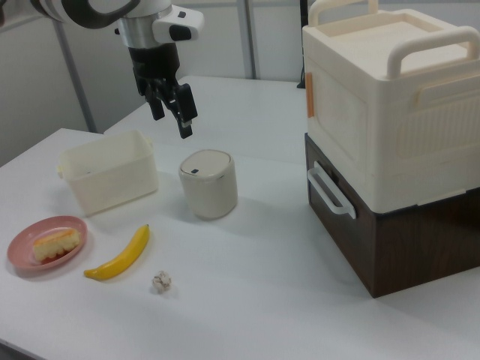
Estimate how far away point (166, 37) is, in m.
0.69
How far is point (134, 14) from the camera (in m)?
0.66
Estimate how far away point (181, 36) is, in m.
0.69
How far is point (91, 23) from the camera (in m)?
0.60
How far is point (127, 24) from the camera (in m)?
0.67
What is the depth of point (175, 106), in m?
0.76
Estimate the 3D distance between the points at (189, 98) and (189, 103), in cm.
0.7
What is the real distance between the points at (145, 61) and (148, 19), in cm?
6.9
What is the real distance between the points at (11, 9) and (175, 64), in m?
0.24
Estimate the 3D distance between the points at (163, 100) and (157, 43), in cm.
10.4
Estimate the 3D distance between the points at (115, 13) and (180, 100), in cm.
16.8
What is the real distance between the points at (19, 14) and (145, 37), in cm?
17.5
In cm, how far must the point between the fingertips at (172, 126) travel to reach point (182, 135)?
5.1
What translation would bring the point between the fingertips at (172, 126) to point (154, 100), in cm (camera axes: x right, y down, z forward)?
-3.4, -4.7, 0.4
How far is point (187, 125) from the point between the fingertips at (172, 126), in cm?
6.1
